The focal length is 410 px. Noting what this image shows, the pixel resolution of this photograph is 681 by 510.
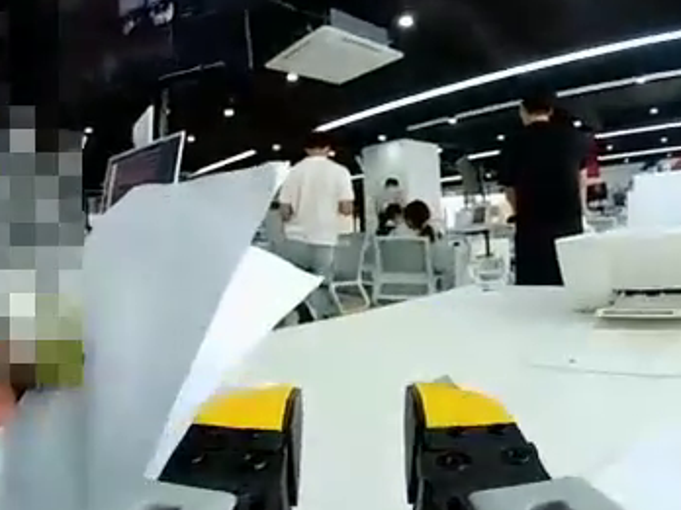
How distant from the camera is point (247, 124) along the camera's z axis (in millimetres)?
5173

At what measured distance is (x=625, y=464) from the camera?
218mm

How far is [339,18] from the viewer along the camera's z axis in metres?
2.880

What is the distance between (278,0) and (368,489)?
3.399 meters

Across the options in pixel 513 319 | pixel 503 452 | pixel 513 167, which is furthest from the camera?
pixel 513 167

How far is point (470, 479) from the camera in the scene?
68mm

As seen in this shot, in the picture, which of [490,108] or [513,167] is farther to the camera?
[490,108]

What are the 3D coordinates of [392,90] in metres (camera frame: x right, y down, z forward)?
(0.639, -2.015, 4.766)

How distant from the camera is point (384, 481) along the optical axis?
0.876ft

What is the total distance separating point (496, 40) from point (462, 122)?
71.78 inches

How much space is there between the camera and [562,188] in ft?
6.005

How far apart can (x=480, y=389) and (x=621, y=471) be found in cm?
21.5

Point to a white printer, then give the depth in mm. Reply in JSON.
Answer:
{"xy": [664, 264], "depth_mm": 559}

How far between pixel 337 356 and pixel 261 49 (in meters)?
3.551

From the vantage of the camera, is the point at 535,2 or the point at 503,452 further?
the point at 535,2

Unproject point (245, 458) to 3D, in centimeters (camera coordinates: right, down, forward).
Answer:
(-1.9, 4.2, 7.6)

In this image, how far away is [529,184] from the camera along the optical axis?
1.921 meters

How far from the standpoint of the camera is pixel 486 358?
527mm
